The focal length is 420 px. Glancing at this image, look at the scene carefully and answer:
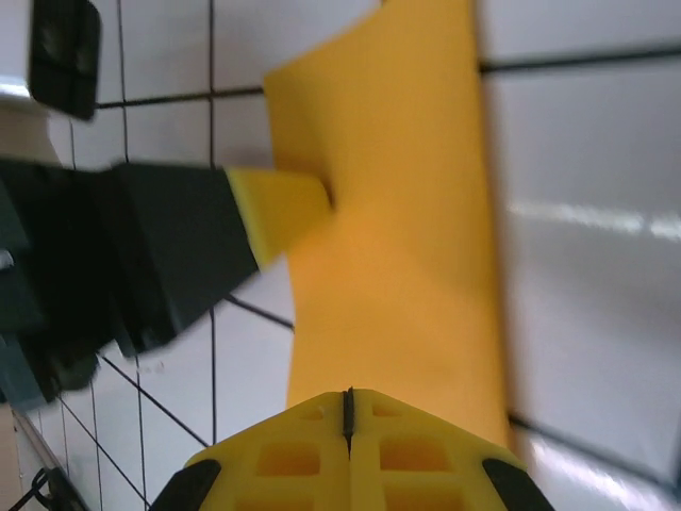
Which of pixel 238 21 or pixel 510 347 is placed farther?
pixel 238 21

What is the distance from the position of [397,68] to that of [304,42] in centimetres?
4.5

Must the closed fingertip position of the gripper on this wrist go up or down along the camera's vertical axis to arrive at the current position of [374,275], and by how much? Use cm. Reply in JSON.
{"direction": "up", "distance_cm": 2.9}

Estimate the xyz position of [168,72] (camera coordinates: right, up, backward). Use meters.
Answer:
(-0.093, 0.101, -0.226)

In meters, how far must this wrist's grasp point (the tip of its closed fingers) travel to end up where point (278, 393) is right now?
0.116

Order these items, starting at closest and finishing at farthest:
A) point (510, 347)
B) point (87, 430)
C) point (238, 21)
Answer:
1. point (510, 347)
2. point (238, 21)
3. point (87, 430)

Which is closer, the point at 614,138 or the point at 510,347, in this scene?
the point at 614,138

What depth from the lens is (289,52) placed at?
0.542 ft

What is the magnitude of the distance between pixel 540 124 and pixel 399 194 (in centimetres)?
4.7

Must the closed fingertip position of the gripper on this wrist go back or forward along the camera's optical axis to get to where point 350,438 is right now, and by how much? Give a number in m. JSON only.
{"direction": "back", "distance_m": 0.024}

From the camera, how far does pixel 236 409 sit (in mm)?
226

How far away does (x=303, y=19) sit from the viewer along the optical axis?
0.518ft

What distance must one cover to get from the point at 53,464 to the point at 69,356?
55.1 cm

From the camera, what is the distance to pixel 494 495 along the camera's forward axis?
0.054 meters

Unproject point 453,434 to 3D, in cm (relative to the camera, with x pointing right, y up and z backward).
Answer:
(1.9, -2.9, -7.0)

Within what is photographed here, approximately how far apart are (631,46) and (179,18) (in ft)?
0.667

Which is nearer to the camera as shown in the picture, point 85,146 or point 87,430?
point 85,146

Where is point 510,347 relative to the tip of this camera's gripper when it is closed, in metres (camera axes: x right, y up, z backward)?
(0.048, 0.009, -0.030)

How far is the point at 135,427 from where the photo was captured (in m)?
0.327

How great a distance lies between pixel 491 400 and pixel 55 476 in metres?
0.583

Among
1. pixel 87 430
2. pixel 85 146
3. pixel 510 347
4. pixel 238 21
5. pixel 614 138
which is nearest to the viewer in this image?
pixel 614 138

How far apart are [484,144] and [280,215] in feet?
0.221

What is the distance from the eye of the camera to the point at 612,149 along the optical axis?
0.100 metres

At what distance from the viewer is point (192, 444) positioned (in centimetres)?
26.7

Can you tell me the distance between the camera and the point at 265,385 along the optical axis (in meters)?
0.206

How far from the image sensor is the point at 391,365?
153 millimetres

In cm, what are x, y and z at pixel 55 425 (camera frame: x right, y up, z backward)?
(-33.8, -19.6, -49.5)
